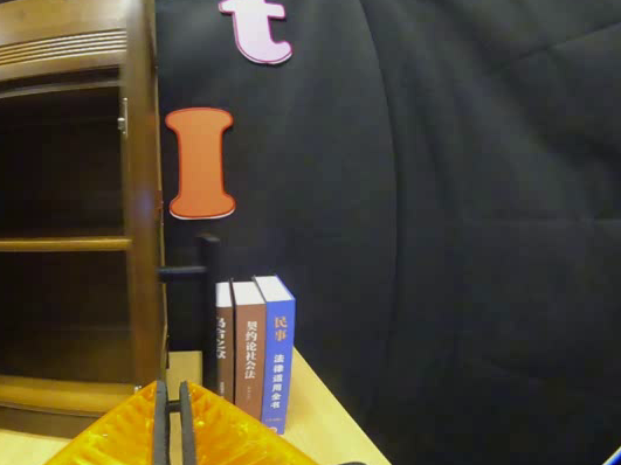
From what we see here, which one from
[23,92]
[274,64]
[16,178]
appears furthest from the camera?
[274,64]

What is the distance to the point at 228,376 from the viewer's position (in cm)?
50.9

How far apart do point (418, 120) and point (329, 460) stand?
0.985 m

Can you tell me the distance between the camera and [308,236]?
102.9cm

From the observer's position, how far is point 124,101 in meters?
0.361

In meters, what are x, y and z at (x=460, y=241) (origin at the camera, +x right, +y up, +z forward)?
(0.438, -0.034, 1.008)

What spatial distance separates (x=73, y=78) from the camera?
354mm

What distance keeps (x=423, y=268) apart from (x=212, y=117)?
0.771m

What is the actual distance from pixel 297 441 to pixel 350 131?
2.859 feet

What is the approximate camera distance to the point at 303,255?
103.1 cm

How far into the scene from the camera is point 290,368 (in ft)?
1.752

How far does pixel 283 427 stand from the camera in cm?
55.6

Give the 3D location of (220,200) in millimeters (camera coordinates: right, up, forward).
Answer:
(-230, 93, 933)

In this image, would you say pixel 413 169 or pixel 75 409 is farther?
pixel 413 169

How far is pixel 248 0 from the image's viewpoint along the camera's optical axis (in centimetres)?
90.2

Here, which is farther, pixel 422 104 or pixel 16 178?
pixel 422 104

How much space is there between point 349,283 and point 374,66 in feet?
2.403

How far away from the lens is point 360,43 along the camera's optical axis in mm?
1033

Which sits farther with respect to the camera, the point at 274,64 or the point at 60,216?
the point at 274,64

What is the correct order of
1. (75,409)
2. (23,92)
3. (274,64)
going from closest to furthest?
1. (23,92)
2. (75,409)
3. (274,64)

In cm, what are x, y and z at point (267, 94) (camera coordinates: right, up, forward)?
(-9.6, 42.3, 95.1)

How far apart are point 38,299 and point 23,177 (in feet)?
1.117

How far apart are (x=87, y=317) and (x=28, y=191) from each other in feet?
1.211
